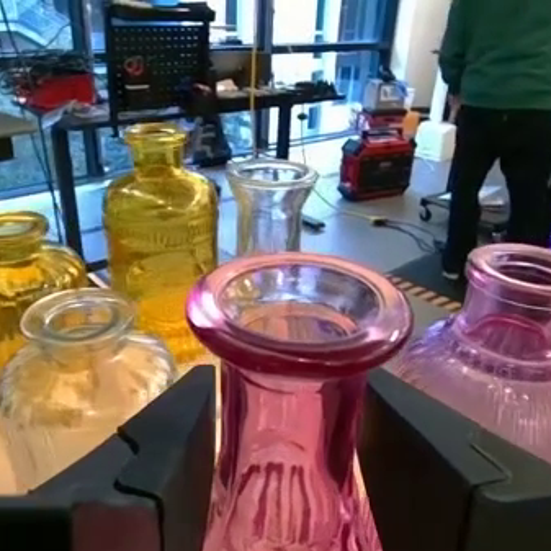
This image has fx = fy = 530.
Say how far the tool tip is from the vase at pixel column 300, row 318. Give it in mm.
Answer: 18 mm.
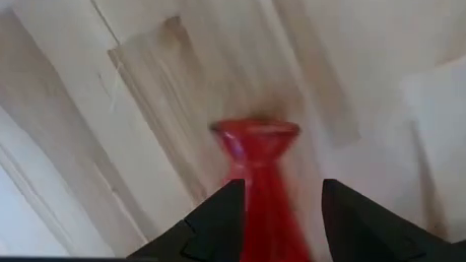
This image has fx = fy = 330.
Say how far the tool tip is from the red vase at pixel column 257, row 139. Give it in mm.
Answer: 50 mm.
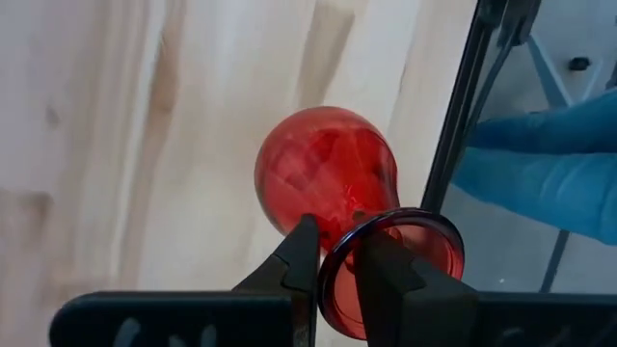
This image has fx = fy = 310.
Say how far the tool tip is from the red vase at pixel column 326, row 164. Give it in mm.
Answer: 27 mm.
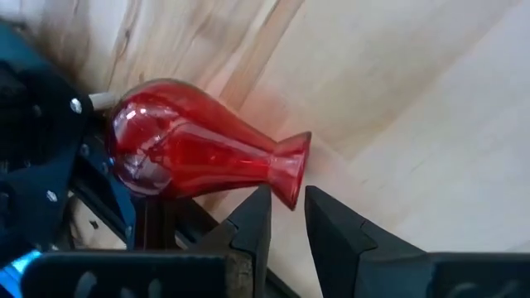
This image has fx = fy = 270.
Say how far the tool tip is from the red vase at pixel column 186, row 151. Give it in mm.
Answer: 56 mm.
